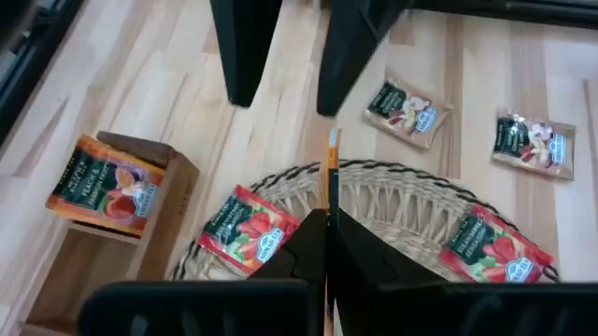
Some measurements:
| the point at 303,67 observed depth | 349 millimetres |
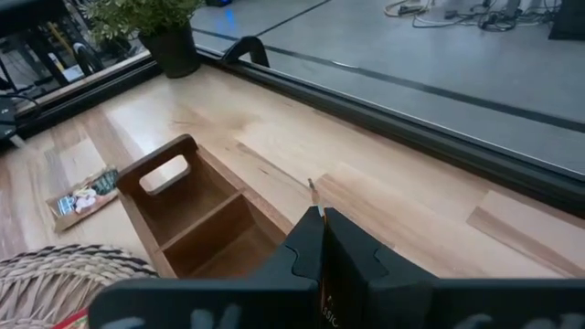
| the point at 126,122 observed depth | 438 millimetres |
